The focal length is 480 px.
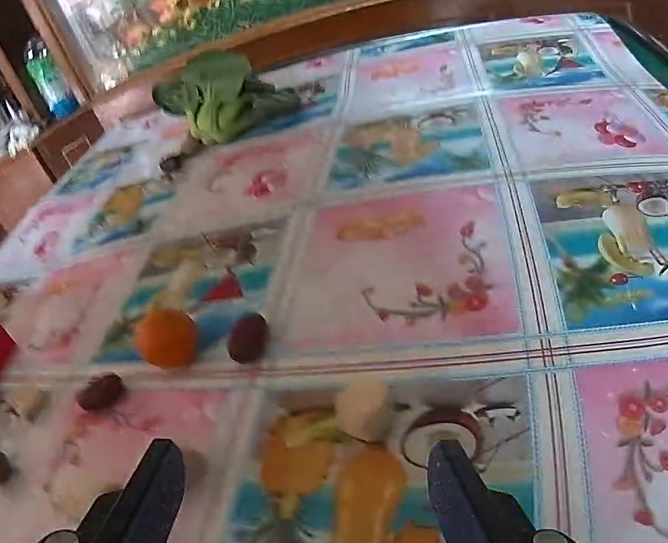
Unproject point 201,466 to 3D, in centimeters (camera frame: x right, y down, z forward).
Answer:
(-6.2, 9.1, 20.6)

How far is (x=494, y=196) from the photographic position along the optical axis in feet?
0.97

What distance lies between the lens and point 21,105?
1.48 m

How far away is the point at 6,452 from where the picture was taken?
0.25 meters

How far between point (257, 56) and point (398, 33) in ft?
1.31

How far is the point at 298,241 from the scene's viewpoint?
0.32 metres

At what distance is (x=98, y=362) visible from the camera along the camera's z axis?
0.29m

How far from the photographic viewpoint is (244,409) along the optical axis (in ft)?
0.74

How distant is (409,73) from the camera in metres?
0.51

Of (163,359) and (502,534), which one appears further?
(163,359)

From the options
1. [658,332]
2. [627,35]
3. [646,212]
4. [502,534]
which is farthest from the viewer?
[627,35]

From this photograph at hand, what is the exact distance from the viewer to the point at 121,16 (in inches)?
50.65

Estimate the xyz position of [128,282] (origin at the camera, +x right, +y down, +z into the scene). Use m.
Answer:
(-0.161, 0.006, 0.355)

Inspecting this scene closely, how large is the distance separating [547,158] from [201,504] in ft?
1.00

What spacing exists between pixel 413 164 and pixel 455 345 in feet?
0.59

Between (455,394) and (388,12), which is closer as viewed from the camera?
(455,394)

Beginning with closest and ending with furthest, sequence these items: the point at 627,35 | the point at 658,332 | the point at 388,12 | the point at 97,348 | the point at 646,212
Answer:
the point at 658,332 → the point at 646,212 → the point at 97,348 → the point at 627,35 → the point at 388,12

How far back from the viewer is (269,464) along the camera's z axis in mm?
198

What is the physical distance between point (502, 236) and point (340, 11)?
113.3cm

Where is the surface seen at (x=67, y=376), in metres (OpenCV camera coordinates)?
(-0.184, 0.070, 0.290)

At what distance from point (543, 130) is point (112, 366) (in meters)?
0.36

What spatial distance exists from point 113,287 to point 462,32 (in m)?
0.50

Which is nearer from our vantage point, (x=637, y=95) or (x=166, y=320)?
(x=166, y=320)
